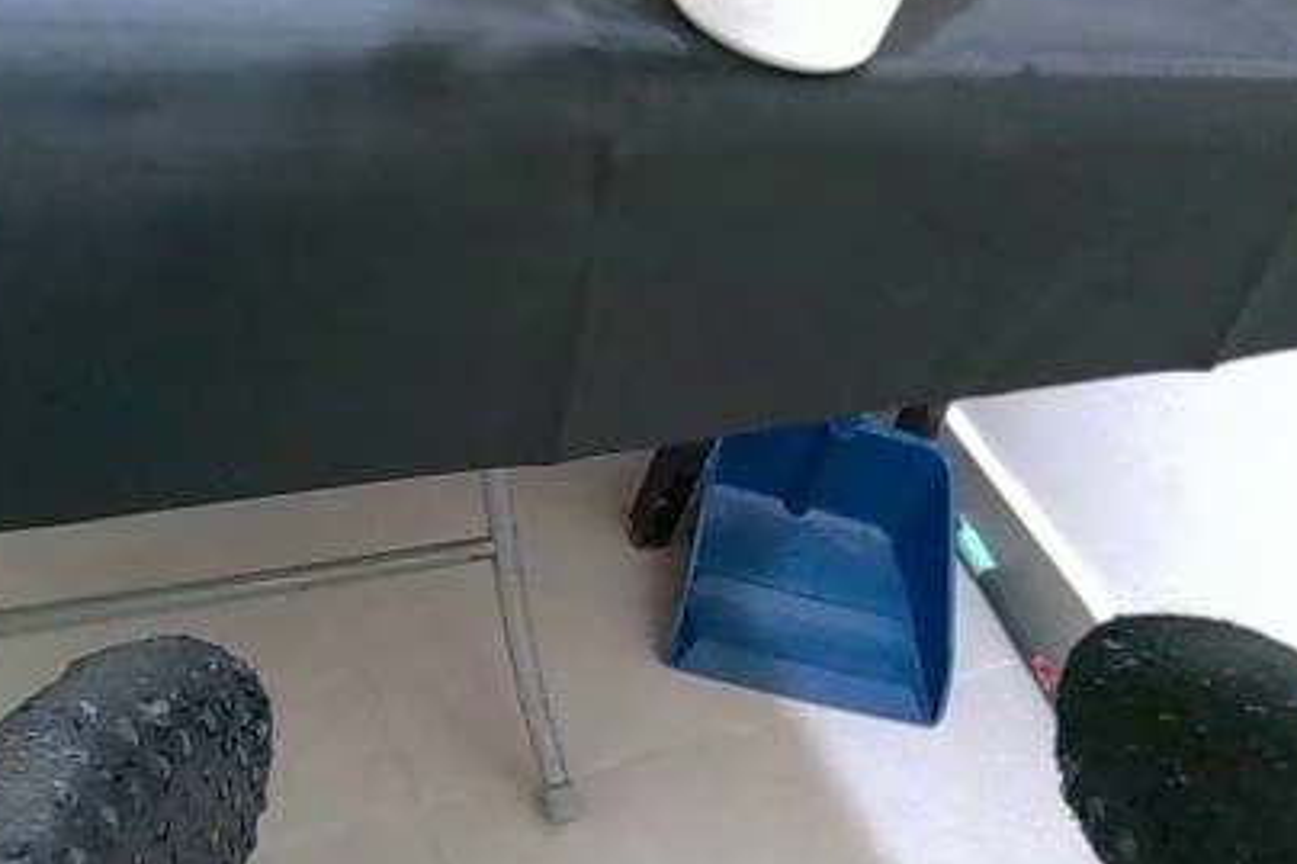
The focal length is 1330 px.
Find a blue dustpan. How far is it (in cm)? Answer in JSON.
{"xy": [807, 582], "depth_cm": 105.5}
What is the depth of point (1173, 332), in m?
0.455
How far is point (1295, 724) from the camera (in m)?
0.080
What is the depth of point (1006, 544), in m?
1.100
